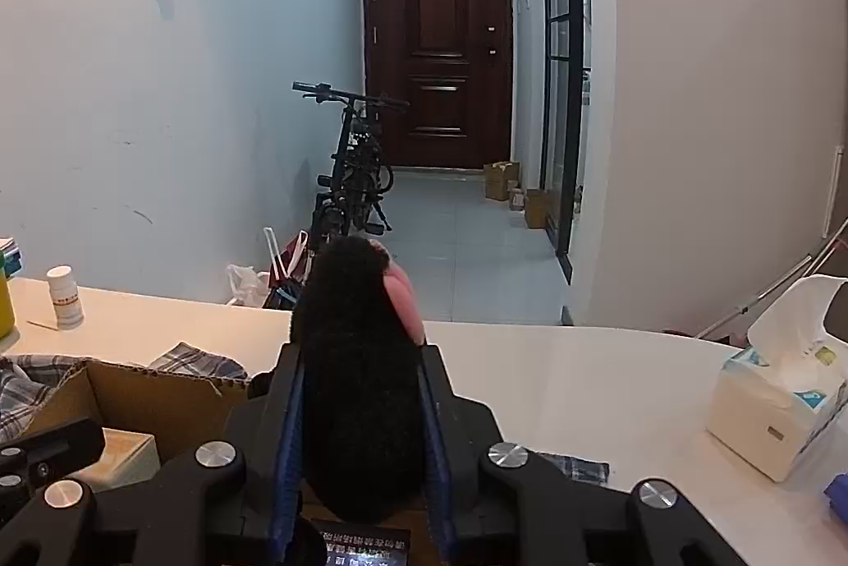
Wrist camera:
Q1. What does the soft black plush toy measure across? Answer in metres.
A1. 0.024 metres

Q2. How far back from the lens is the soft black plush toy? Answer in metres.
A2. 0.108 metres

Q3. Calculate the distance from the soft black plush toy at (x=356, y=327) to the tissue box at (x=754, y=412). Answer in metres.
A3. 0.335 metres

